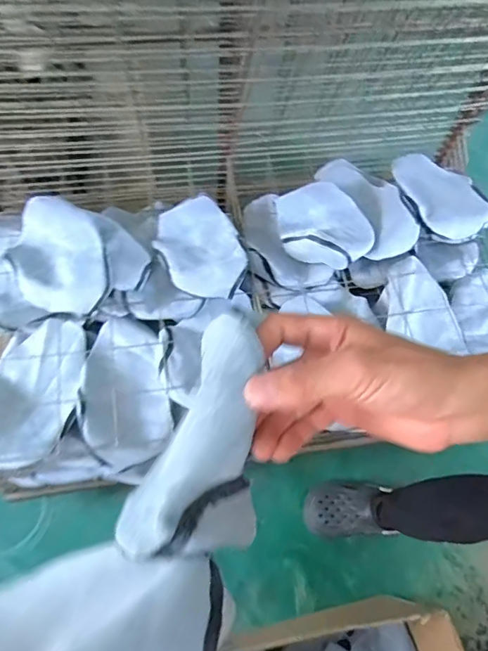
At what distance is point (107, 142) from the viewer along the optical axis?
1.172 m

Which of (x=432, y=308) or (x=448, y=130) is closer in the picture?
(x=432, y=308)

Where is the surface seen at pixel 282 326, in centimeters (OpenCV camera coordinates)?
(2.5, 0.1, 30.6)

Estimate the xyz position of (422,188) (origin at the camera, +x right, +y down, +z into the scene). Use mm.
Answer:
(423, -325, 1112)

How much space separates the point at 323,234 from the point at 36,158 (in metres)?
0.750

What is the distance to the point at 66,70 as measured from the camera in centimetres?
103.9

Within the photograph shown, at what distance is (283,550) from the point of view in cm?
113.8

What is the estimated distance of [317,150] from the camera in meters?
1.215

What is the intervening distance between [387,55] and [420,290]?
0.465 metres

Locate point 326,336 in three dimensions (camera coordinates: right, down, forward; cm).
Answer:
(5.3, 0.7, 30.1)

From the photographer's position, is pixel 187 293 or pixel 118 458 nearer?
pixel 118 458

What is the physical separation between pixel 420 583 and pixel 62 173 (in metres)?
1.360

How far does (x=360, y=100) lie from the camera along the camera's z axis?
100.6 centimetres

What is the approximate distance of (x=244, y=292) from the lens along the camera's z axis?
102.3cm

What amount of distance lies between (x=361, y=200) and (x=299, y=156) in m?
0.222

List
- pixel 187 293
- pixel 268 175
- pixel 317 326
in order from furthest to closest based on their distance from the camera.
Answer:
pixel 268 175 > pixel 187 293 > pixel 317 326

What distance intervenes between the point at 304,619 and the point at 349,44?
1.164m

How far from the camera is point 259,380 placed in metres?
0.276

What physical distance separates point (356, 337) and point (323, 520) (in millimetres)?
955

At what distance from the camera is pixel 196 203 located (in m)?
1.084

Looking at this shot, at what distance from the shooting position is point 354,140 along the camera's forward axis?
1200 millimetres

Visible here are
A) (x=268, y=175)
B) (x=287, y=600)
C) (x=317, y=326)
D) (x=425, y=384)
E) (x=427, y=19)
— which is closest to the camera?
(x=425, y=384)
